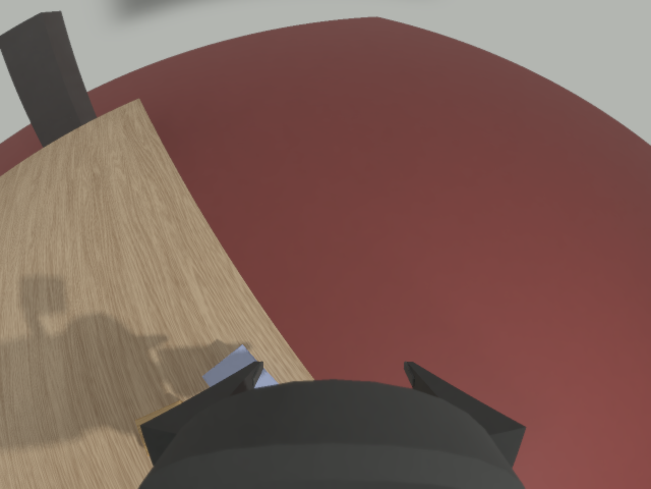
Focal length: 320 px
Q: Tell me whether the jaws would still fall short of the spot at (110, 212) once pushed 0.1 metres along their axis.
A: yes
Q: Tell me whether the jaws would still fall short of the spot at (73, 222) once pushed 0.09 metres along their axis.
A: yes
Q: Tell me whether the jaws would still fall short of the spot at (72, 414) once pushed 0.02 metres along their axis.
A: yes
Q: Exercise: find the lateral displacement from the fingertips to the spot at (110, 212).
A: left: 0.299 metres
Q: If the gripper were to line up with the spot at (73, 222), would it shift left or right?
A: left
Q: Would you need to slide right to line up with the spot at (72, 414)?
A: no
